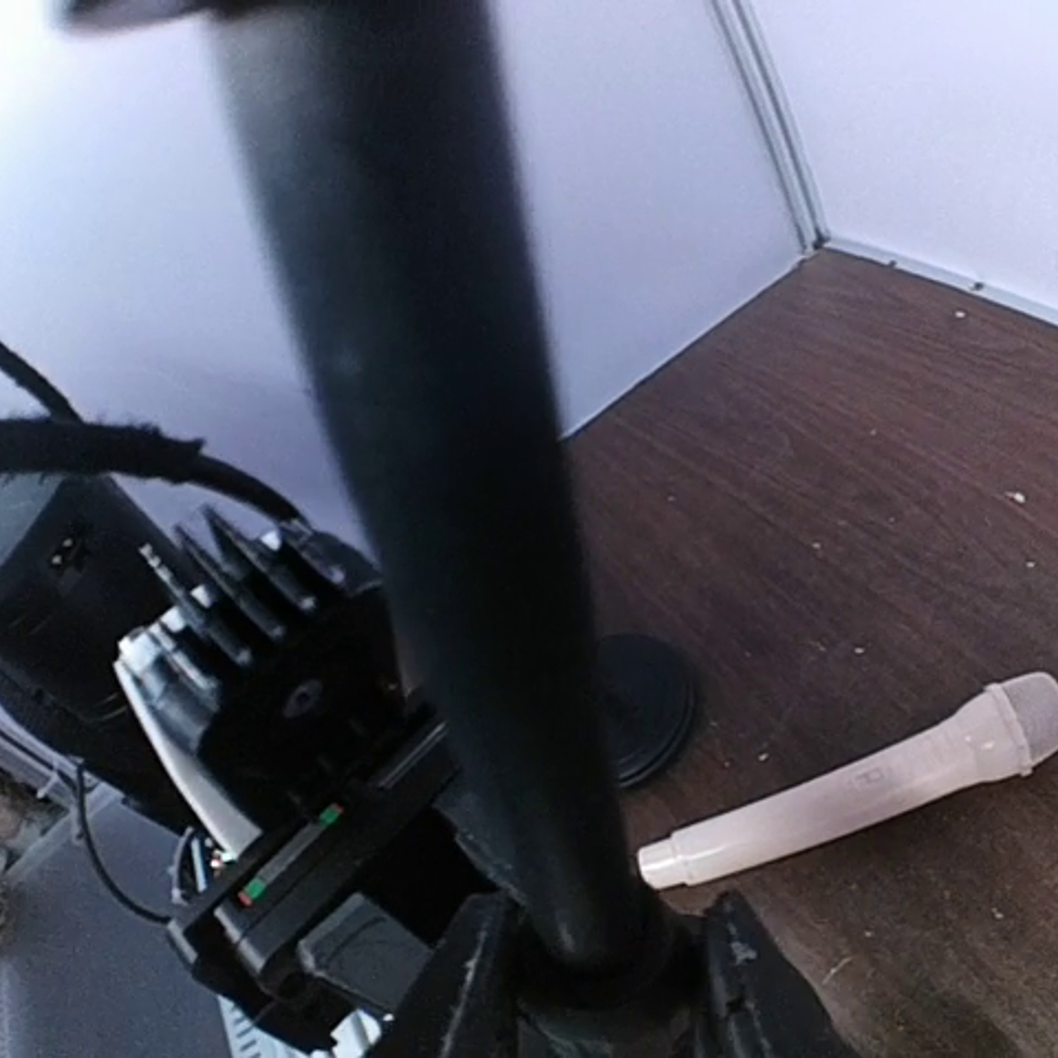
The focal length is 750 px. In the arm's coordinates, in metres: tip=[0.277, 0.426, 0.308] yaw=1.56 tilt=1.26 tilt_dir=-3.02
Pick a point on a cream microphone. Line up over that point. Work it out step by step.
Cream microphone: at (1017, 721)
Going straight down, the gripper lands: below the picture
Error right in the picture ≈ 0.113 m
Error up in the picture ≈ 0.129 m
Picture right, in the arm's axes = (cos(yaw), sin(yaw)) = (cos(1.56), sin(1.56)) = (0.011, 1.000)
Picture up, in the arm's axes = (-sin(yaw), cos(yaw)) = (-1.000, 0.011)
Move = error right × picture right + error up × picture up = 0.113 × (0.011, 1.000) + 0.129 × (-1.000, 0.011) = (-0.128, 0.114) m
Goal = tip + move = (0.277, 0.426) + (-0.128, 0.114) = (0.149, 0.540) m
Distance to move = √((-0.128)² + 0.114²) = 0.171 m
Lined up to begin with (within 0.02 m)? 0.171 ≥ 0.02, so no
